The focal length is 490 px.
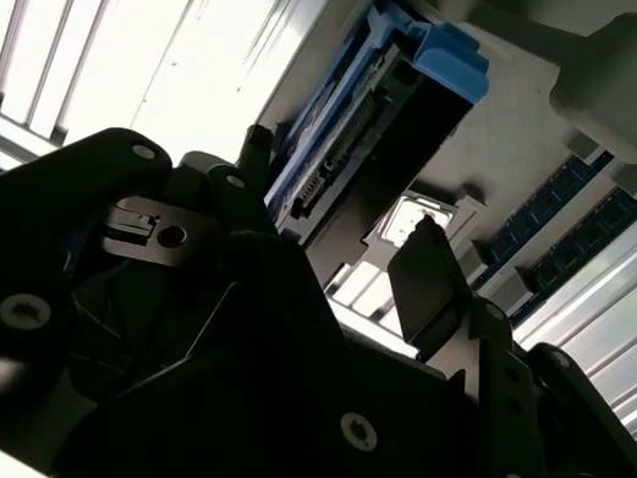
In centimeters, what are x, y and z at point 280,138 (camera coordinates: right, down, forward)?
(-2.2, -5.7, 27.5)

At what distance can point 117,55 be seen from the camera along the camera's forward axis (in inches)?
10.22

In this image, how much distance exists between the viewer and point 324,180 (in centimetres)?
12.7

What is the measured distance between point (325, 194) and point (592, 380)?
13.07 inches

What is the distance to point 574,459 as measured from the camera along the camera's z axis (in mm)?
101

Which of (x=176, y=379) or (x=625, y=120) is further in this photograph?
(x=625, y=120)

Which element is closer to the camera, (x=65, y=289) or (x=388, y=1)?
(x=65, y=289)

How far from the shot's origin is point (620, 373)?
360 millimetres

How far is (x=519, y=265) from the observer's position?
0.31 meters

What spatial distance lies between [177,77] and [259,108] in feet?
0.16

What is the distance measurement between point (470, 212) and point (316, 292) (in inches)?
8.43

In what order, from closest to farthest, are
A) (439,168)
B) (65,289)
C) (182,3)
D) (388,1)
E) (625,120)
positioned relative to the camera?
(65,289) → (625,120) → (388,1) → (182,3) → (439,168)

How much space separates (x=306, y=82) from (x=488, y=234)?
0.14 meters

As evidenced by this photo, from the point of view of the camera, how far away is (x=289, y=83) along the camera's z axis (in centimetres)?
26.3

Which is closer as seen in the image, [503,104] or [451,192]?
[503,104]

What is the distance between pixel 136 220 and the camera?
102mm

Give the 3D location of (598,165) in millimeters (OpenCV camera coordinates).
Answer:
(142, -37, 247)

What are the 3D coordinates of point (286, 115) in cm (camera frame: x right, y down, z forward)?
(-1.8, -7.0, 27.1)

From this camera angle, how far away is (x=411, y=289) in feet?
0.48

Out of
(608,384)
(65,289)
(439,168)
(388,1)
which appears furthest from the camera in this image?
(608,384)

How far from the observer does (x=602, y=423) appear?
10.3 centimetres

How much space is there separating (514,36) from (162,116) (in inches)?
7.53

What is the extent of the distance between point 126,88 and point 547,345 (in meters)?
0.25
